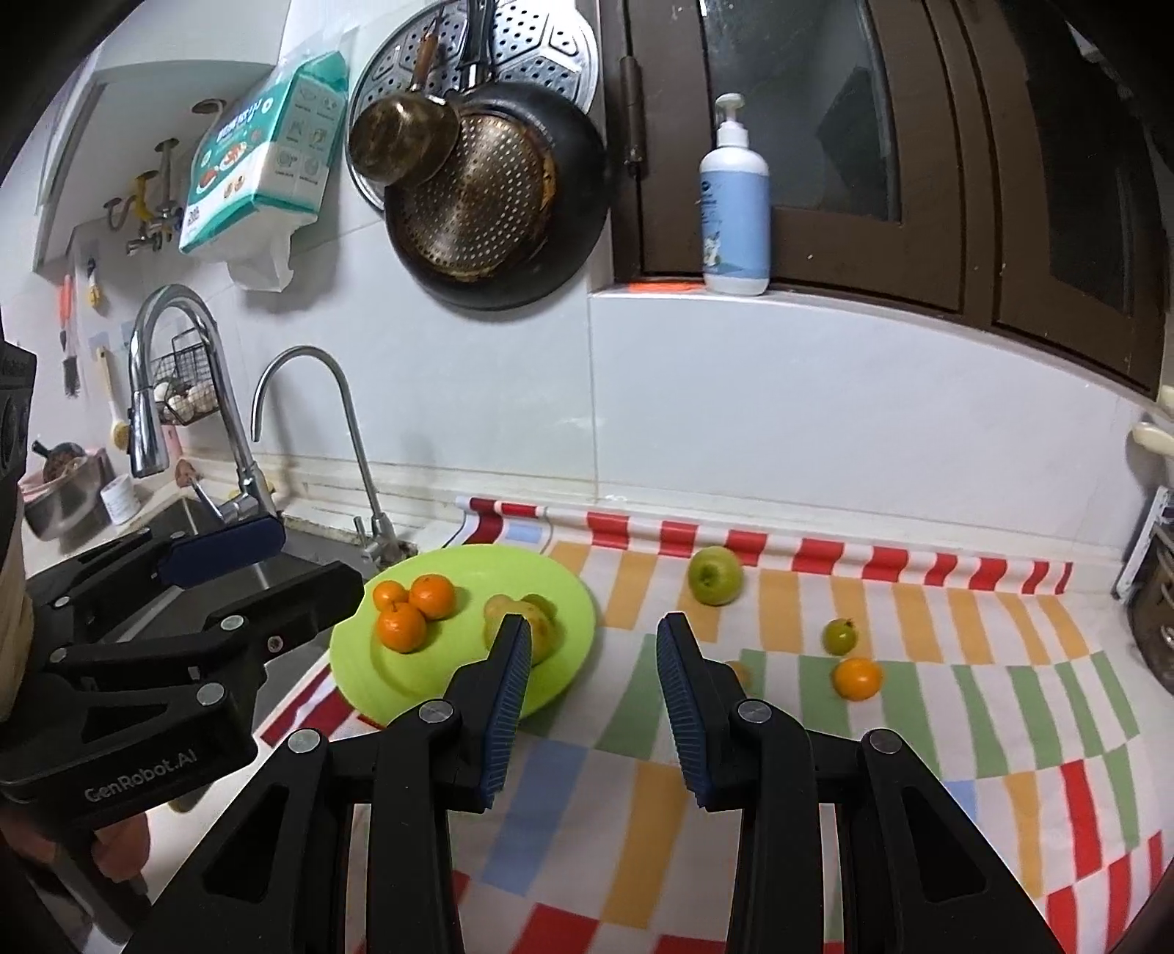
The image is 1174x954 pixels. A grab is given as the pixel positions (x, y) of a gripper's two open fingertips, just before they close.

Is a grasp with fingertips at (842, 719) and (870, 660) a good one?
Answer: Yes

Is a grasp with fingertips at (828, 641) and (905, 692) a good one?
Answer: No

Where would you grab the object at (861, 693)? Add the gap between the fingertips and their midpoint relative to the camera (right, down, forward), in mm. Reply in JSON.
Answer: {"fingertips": [[812, 660], [896, 710]], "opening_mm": 79, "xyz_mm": [192, 133, 274]}

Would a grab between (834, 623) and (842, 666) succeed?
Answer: Yes

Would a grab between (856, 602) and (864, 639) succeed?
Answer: No

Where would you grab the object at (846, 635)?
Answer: [[801, 629], [873, 660]]

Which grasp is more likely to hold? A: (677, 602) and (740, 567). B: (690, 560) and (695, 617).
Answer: A

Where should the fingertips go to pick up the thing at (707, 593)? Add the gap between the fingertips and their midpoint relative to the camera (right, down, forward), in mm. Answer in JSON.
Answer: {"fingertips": [[663, 589], [761, 584]], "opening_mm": 88, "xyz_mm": [103, 70, 374]}

